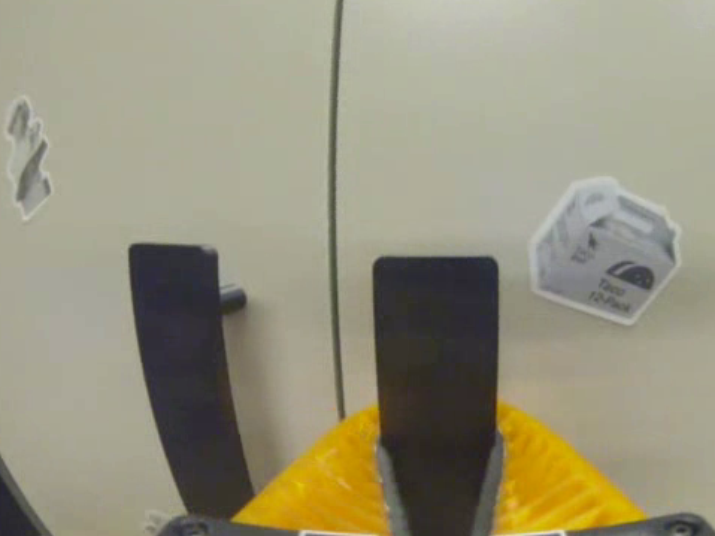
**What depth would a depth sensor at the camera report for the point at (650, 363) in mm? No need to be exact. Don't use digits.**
One hundred thirty-four millimetres.

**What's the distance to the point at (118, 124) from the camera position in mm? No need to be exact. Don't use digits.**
One hundred sixty-nine millimetres.

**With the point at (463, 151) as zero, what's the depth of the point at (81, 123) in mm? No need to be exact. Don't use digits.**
Thirty-five millimetres.

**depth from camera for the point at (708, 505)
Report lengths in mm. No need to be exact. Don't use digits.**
One hundred thirty-five millimetres.

